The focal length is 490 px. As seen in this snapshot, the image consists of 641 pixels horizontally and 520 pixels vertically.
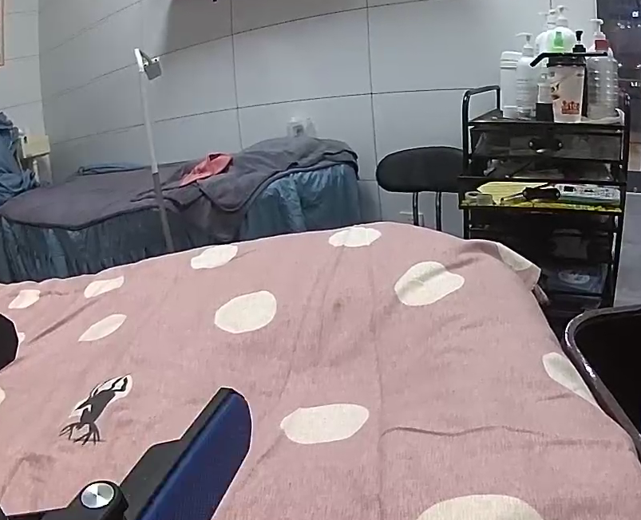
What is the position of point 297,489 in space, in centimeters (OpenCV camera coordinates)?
(-1.8, 12.1, 24.4)

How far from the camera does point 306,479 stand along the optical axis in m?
0.253

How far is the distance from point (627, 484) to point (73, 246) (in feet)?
5.348

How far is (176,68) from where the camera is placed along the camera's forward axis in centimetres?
198.7

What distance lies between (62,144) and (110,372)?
9.083ft

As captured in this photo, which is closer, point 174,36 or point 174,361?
point 174,361

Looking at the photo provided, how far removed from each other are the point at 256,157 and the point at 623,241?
2.527 metres

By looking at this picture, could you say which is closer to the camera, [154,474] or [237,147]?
[154,474]

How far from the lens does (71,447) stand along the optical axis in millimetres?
314

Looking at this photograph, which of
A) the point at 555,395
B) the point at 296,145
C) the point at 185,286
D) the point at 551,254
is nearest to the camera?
the point at 555,395

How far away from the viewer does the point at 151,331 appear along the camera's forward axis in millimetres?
499

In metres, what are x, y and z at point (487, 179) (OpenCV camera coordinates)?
(0.327, -0.163, 0.924)

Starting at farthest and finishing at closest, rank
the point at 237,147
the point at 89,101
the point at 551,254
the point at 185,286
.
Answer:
the point at 89,101
the point at 237,147
the point at 551,254
the point at 185,286

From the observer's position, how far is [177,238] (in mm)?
1155

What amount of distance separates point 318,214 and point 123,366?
3.074 feet

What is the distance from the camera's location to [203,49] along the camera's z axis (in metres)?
1.876

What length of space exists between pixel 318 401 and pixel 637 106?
4.433 meters

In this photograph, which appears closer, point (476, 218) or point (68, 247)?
point (476, 218)

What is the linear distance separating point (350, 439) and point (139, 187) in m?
1.409

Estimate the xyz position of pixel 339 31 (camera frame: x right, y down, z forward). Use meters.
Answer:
(0.032, -0.771, 1.548)

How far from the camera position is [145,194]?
1.299 m

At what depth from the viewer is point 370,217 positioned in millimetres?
1722

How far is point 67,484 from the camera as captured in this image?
0.277m
